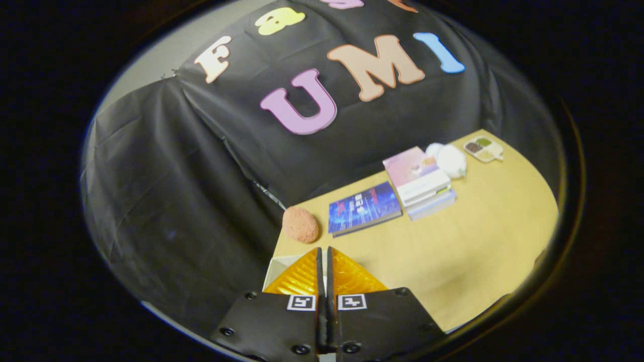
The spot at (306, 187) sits 942 mm from the camera.
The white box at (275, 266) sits 393 mm from the camera.
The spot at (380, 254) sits 431 mm from the camera.
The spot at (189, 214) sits 532 mm from the camera.
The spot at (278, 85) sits 570 mm from the camera.
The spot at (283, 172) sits 881 mm from the camera.
